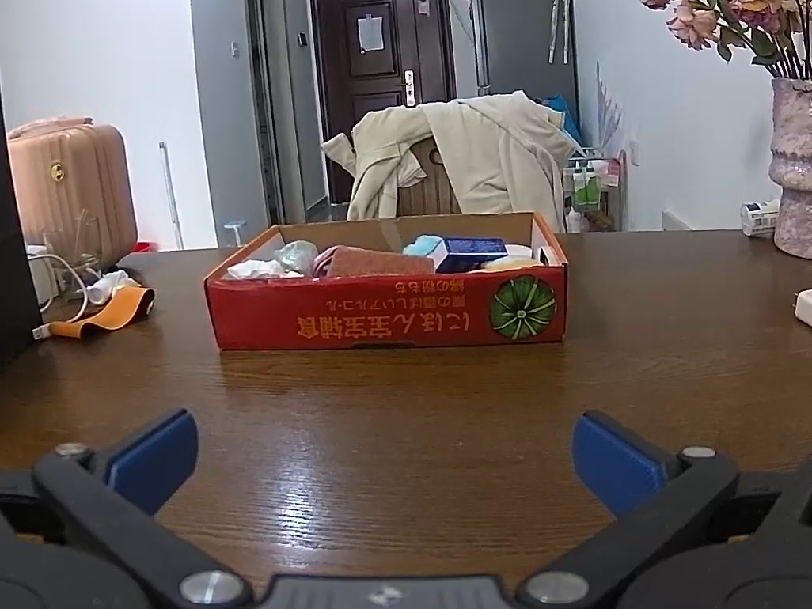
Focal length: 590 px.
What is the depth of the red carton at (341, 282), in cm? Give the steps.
Physical size: about 31.4 cm
Edges: (204, 286), (566, 277)
Size in pixels = sqrt((566 - 204)^2 + (286 - 277)^2) = 362 px
Distance from the camera = focal length * physical size / size in pixels = 590 * 31.4 / 362 = 51.2 cm
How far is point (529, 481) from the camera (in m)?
0.320
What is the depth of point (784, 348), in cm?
42.2
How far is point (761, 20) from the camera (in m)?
0.544
